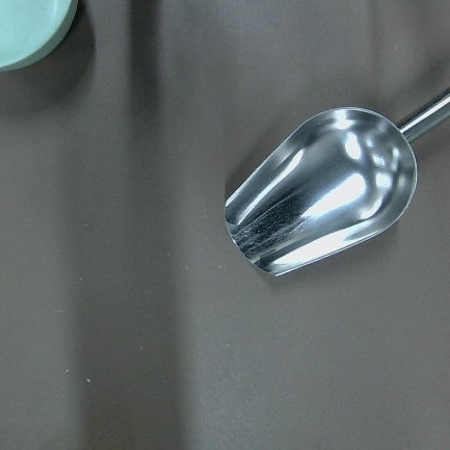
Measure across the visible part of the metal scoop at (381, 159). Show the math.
Real size: about 8.0 cm
Edges: (359, 108), (403, 211)
Size in the image = sqrt((403 - 359)^2 + (211 - 108)^2) = 112 px
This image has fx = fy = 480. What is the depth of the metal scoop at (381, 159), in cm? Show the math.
Depth = focal length * real size / size in the image = 480 * 8.0 / 112 = 34.3 cm
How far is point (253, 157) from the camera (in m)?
0.388
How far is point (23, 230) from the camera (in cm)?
39.7
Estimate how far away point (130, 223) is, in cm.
39.2
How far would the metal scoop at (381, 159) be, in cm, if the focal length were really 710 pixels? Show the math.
Depth = focal length * real size / size in the image = 710 * 8.0 / 112 = 50.7 cm
